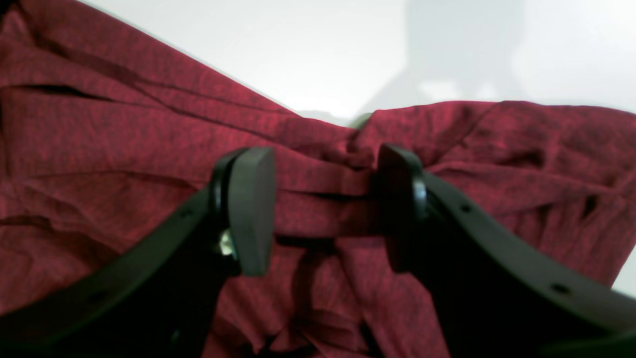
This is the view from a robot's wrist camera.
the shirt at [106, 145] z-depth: 14.4 centimeters
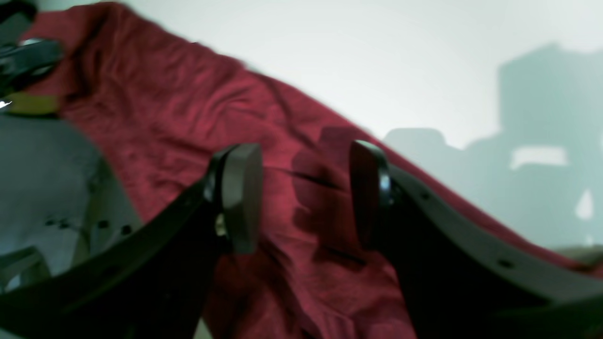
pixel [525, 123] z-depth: 12.9 centimeters
